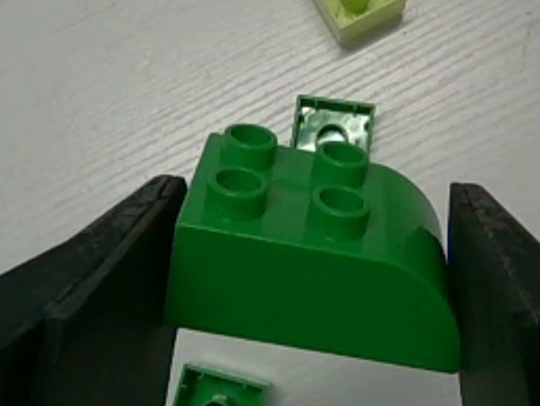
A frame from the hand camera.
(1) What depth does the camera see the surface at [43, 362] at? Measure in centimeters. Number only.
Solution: 7.4
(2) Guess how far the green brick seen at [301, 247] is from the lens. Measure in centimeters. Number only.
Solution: 12.2
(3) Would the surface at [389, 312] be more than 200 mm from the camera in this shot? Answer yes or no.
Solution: no
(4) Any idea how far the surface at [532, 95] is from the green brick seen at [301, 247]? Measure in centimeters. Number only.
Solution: 24.4
